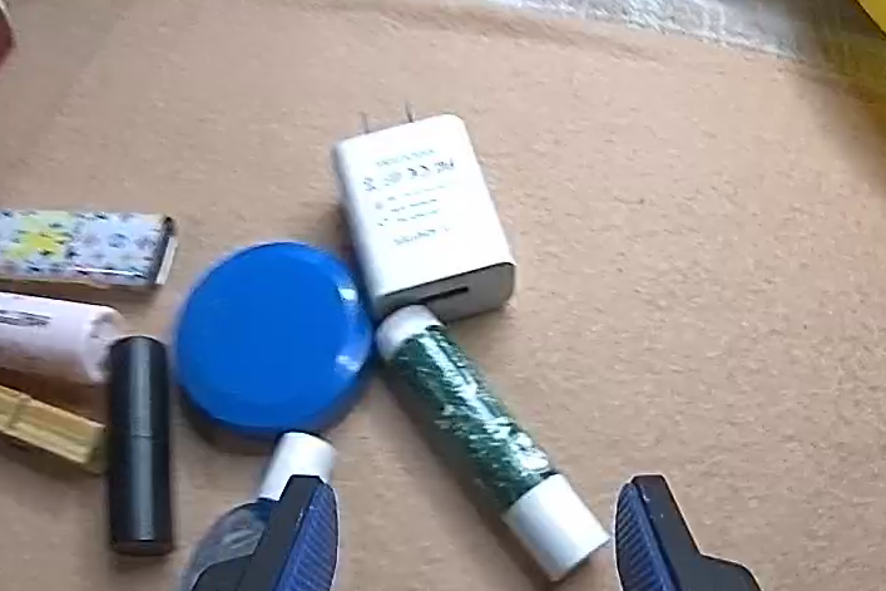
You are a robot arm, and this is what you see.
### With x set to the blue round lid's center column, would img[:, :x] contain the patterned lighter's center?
yes

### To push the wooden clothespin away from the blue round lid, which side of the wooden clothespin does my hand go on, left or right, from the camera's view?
right

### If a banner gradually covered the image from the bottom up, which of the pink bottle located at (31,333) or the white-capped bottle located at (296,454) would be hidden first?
the white-capped bottle

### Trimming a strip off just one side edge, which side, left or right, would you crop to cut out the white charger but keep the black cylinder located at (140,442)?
right

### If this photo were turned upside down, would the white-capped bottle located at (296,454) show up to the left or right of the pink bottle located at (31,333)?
left

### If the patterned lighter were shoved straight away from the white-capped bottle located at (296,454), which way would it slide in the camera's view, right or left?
left

